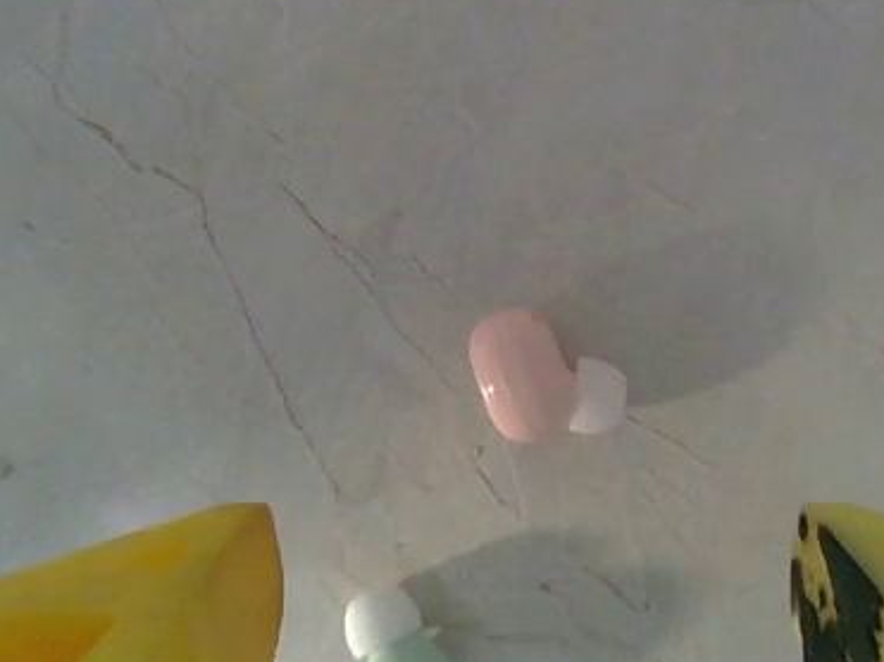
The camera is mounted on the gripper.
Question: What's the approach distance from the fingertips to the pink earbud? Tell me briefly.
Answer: About 5.2 cm.

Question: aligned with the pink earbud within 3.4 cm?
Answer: yes

